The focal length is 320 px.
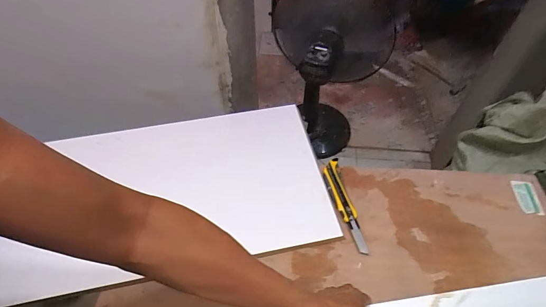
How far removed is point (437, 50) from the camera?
170.3 cm

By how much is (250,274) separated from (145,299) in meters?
0.298

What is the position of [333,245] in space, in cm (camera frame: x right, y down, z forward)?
(11.5, 17.5, 61.5)

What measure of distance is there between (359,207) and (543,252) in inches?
13.46

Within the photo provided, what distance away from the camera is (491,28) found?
4.951ft

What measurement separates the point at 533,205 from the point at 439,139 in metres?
0.690

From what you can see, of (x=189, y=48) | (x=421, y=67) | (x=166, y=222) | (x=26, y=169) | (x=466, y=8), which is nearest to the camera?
(x=26, y=169)

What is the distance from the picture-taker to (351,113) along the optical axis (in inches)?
59.21

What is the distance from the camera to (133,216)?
0.306 metres

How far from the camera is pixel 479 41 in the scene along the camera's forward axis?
156.8 cm

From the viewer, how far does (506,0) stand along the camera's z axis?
4.598 ft

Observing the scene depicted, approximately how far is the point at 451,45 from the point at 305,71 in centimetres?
107.5

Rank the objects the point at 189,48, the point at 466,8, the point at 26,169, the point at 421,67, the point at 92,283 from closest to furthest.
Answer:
the point at 26,169 < the point at 92,283 < the point at 189,48 < the point at 466,8 < the point at 421,67

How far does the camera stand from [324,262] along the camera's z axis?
1.959 ft

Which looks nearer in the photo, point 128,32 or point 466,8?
point 128,32

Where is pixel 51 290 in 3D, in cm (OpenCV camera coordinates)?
(-37.3, 23.1, 54.5)

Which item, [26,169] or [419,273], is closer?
[26,169]

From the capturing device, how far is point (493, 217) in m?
0.648

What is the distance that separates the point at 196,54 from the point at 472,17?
135.9cm

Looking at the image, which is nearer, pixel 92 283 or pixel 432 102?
pixel 92 283

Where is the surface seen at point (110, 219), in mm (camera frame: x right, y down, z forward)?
(-142, 58, 283)

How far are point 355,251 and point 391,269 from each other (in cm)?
6.8

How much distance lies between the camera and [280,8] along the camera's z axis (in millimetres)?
1152
